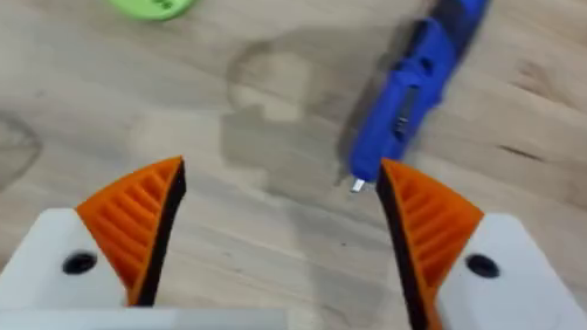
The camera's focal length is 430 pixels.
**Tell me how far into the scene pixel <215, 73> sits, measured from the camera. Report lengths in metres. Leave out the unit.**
0.392

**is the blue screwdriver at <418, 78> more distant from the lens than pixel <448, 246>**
Yes

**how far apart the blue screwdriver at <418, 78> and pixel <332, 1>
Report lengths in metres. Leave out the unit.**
0.103

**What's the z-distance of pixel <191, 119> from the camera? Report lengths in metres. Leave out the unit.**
0.402

